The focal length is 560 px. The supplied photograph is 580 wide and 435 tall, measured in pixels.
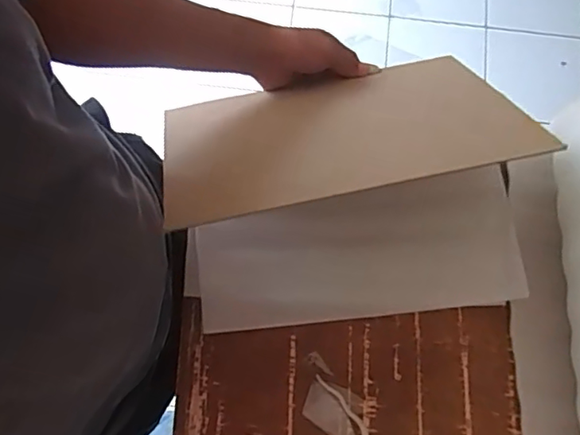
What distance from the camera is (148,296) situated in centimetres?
44.0

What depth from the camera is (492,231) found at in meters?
0.588

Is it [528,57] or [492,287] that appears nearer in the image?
[492,287]

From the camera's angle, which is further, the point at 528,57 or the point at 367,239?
the point at 528,57

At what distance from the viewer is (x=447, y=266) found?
1.949 feet

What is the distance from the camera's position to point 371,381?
0.597 metres

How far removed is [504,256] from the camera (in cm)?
58.0

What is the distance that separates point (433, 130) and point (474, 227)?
0.132 meters

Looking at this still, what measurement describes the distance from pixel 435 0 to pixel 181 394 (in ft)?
5.467

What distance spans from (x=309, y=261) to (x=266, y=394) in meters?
0.147

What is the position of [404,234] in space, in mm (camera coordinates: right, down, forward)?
(124, 19, 610)

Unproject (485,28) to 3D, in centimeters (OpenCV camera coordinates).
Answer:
(63.1, -61.1, 180.7)

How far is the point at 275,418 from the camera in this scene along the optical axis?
58.5cm

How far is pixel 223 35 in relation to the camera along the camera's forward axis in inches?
22.62

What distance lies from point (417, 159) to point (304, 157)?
9.9 centimetres

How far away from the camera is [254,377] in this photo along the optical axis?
596mm

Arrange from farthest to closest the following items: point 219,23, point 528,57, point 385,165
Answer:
point 528,57
point 219,23
point 385,165

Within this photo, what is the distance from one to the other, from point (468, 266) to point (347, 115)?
201 millimetres

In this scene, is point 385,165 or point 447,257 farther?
point 447,257

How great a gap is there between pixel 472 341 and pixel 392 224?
0.151m

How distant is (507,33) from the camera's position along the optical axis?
181.0 centimetres

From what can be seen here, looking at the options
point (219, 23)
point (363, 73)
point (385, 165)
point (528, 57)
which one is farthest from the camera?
point (528, 57)

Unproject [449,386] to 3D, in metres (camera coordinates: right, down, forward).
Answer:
(0.168, 0.178, 0.598)
